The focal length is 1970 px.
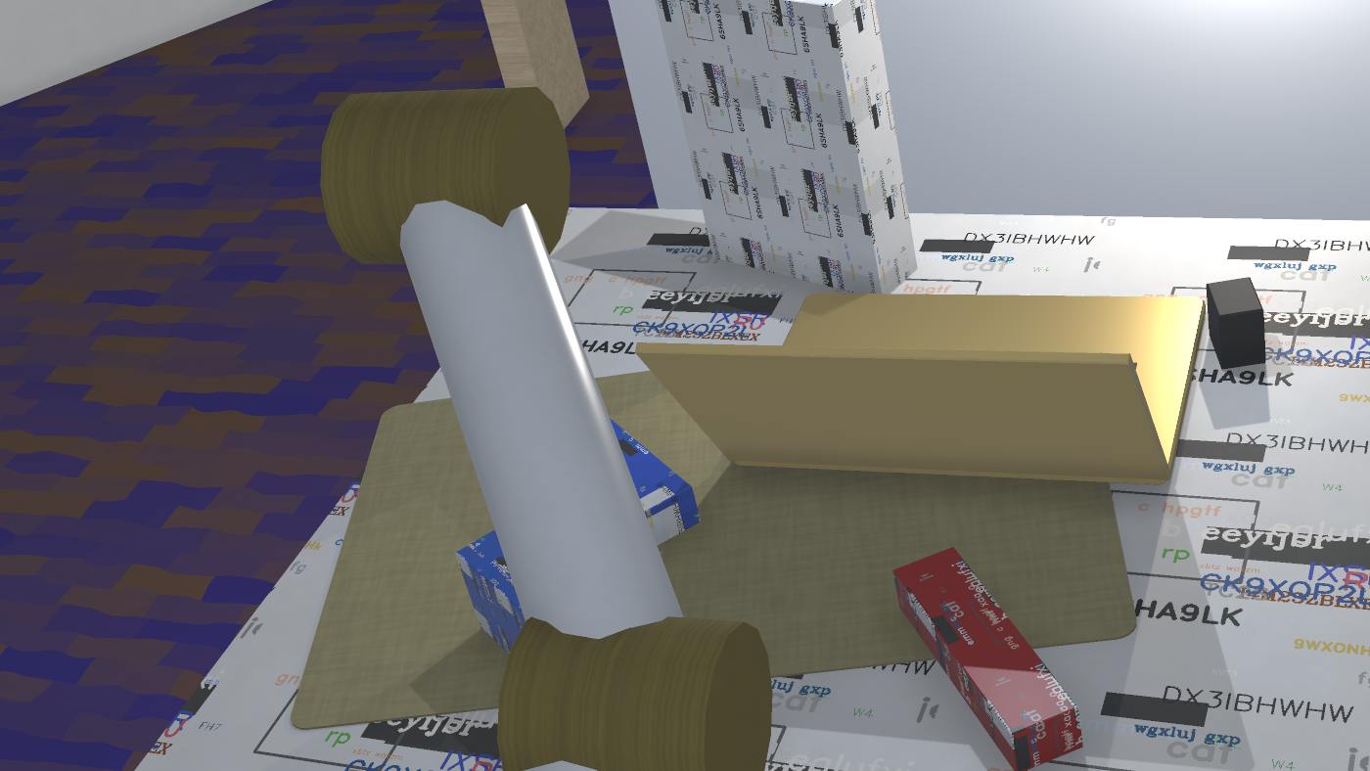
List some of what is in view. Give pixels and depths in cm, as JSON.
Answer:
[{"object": "box", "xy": [988, 660], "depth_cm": 129.8}, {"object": "laptop", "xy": [952, 388], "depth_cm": 136.4}]

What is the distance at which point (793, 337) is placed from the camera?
1.705m

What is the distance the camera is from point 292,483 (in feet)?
9.136

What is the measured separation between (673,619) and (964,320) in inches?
36.23

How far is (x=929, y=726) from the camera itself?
4.314 ft

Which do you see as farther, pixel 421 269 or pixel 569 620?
pixel 421 269

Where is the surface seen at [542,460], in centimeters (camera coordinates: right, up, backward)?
(-6.0, -3.1, -82.2)

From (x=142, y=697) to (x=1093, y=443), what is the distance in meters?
1.475

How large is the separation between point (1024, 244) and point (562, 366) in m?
1.006

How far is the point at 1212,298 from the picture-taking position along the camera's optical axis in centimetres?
155.9

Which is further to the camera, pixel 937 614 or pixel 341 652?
pixel 341 652

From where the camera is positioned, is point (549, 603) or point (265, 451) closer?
point (549, 603)

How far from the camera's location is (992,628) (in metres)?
1.323

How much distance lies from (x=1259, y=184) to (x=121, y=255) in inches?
85.71

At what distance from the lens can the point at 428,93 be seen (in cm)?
90.3

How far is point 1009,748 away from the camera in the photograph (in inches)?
49.43

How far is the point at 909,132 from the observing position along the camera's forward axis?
2.077m

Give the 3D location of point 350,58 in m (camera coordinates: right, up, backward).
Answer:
(-0.678, 0.664, -3.990)
